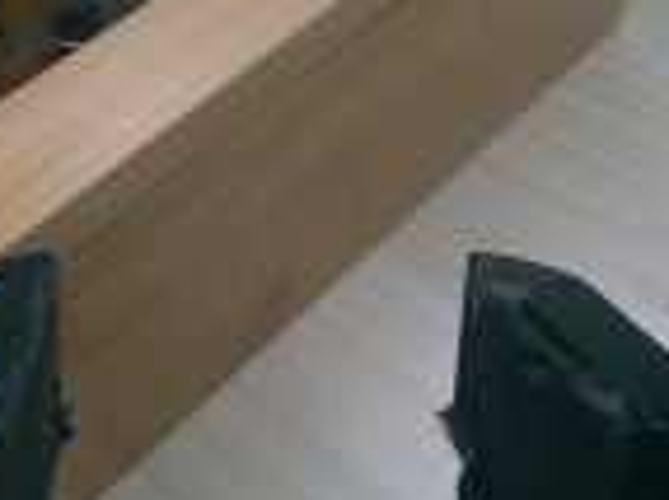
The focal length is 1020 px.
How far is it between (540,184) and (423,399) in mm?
71

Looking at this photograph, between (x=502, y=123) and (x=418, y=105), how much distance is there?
0.06m

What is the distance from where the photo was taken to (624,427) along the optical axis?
0.07 m

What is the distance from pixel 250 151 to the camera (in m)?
0.18

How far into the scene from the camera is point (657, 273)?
9.90 inches

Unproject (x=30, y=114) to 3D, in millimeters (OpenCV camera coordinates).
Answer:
(-47, -21, 153)

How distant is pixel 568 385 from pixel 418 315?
160 millimetres

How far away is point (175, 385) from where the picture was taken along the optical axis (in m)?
0.21

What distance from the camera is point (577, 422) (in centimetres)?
7.9

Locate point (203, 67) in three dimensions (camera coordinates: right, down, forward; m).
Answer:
(-0.021, -0.029, 0.162)

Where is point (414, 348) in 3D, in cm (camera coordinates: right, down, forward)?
(1.7, 2.2, 23.5)

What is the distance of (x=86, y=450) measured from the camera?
0.626 ft

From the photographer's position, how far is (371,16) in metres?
0.19

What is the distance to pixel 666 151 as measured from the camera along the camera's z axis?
27.6cm

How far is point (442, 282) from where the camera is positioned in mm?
246

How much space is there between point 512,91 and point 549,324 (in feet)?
0.62

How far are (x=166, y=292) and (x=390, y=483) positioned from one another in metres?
0.07
